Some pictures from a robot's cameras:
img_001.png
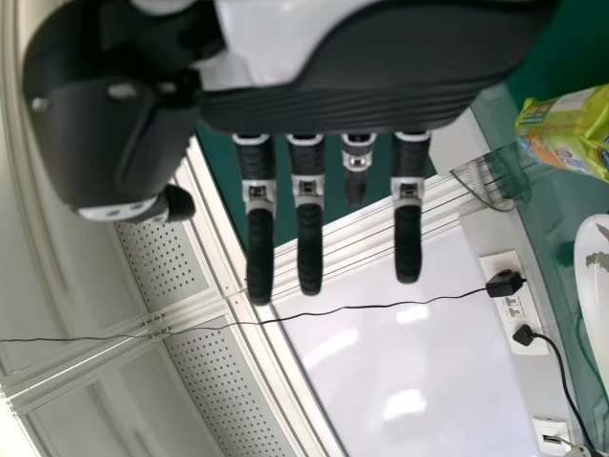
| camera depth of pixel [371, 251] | 0.748 metres |
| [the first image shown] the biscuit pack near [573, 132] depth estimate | 0.157 metres |
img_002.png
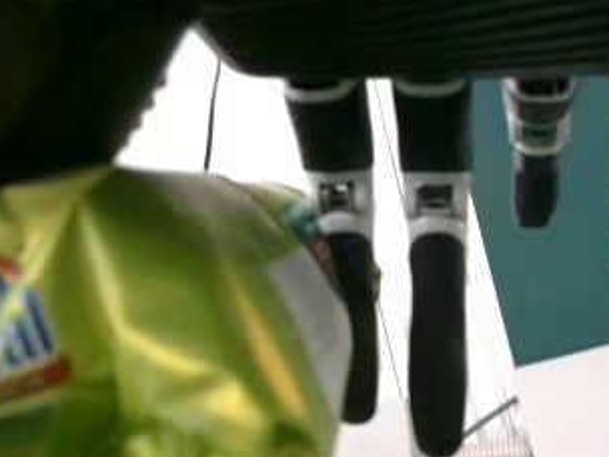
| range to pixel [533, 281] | 0.619 metres |
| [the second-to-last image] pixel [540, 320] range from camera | 0.559 metres |
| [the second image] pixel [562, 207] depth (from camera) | 0.625 metres |
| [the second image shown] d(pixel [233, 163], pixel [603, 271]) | 0.343 metres |
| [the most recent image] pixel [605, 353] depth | 0.576 metres |
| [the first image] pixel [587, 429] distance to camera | 0.491 metres |
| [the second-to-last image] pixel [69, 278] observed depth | 0.776 metres |
